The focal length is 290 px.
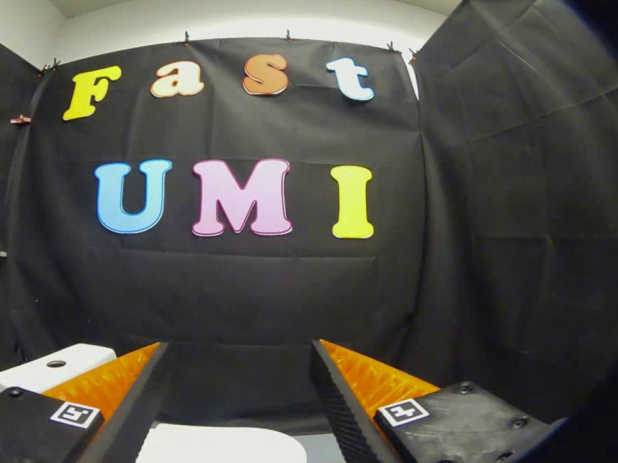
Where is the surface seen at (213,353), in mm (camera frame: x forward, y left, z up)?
(855, 297, -473)

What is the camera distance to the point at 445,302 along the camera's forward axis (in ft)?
2.954

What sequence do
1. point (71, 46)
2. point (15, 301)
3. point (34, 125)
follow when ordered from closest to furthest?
point (15, 301) < point (34, 125) < point (71, 46)

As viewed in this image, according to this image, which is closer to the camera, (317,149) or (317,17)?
(317,149)

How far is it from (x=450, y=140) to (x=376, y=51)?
28.28 inches

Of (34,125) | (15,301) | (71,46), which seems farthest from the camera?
(71,46)

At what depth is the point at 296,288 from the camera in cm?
91.9

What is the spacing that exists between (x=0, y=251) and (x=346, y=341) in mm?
1465

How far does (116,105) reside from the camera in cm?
96.8

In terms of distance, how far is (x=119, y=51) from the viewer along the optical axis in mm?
1050

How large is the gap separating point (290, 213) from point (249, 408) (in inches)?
32.16

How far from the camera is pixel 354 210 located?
3.237 ft

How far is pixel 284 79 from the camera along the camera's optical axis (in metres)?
1.090

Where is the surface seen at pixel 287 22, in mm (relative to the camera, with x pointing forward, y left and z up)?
(1218, 36, 1326)

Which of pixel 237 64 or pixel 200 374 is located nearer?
pixel 200 374

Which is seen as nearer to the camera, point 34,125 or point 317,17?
point 34,125

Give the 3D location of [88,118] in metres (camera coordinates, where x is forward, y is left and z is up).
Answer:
(0.933, 0.960, 0.596)

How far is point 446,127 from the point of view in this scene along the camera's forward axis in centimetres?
97.5

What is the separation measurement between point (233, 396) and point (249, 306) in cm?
39.6

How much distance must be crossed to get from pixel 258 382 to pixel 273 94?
1.258 m

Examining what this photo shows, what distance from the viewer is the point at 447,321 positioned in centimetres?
87.5

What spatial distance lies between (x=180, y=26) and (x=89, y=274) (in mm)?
1601

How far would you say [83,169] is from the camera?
881mm
